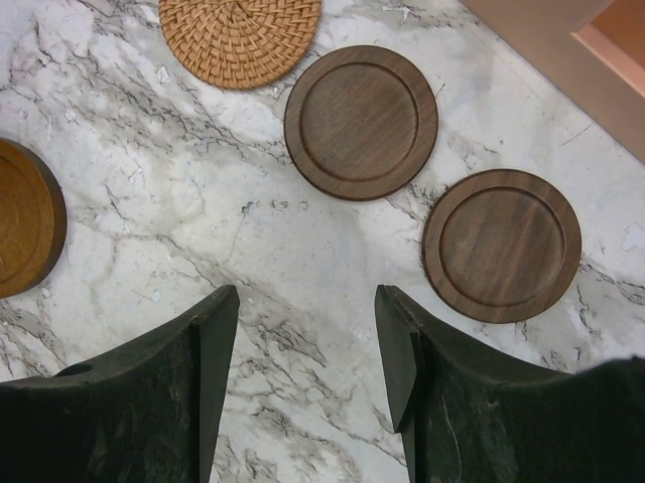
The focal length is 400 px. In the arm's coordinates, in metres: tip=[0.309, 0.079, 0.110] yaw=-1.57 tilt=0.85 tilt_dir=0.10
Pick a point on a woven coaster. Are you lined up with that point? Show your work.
Woven coaster: pixel (238, 44)
Spot straight below the gripper: (327, 266)
Error right in the image ≈ -0.054 m
Error up in the image ≈ 0.134 m
Image right, in the arm's axes = (cos(yaw), sin(yaw)) = (cos(-1.57), sin(-1.57)) = (0.001, -1.000)
Image up, in the arm's axes = (-sin(yaw), cos(yaw)) = (1.000, 0.001)
Move = error right × image right + error up × image up = -0.054 × (0.001, -1.000) + 0.134 × (1.000, 0.001) = (0.134, 0.054) m
New position = tip + move = (0.309, 0.079) + (0.134, 0.054) = (0.443, 0.133) m
Distance to move = √(0.134² + 0.054²) = 0.144 m
Lined up (within 0.02 m)? 0.144 ≥ 0.02, so no
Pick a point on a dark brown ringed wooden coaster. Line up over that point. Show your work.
Dark brown ringed wooden coaster: pixel (32, 203)
Spot straight below the gripper: (327, 266)
Error right in the image ≈ -0.191 m
Error up in the image ≈ 0.040 m
Image right, in the arm's axes = (cos(yaw), sin(yaw)) = (cos(-1.57), sin(-1.57)) = (0.001, -1.000)
Image up, in the arm's axes = (-sin(yaw), cos(yaw)) = (1.000, 0.001)
Move = error right × image right + error up × image up = -0.191 × (0.001, -1.000) + 0.040 × (1.000, 0.001) = (0.040, 0.191) m
New position = tip + move = (0.309, 0.079) + (0.040, 0.191) = (0.349, 0.270) m
Distance to move = √(0.040² + 0.191²) = 0.195 m
Lined up to begin with (within 0.02 m)? 0.195 ≥ 0.02, so no
